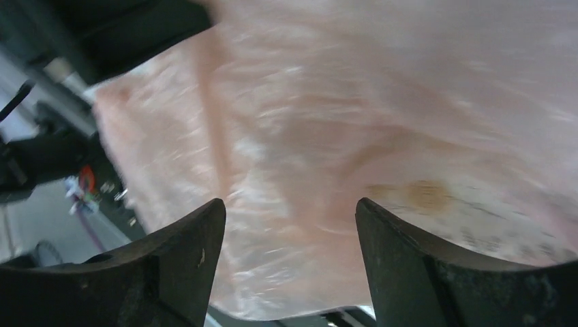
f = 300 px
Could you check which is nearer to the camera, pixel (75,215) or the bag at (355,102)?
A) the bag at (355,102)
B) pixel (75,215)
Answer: A
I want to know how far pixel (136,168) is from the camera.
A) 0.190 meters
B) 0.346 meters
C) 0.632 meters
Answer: B
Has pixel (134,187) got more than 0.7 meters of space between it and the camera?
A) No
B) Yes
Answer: A
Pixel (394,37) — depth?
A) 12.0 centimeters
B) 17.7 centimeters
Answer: B
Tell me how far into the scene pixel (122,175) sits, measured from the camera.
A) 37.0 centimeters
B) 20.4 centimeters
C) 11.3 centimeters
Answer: A
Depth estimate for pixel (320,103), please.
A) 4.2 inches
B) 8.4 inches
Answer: B
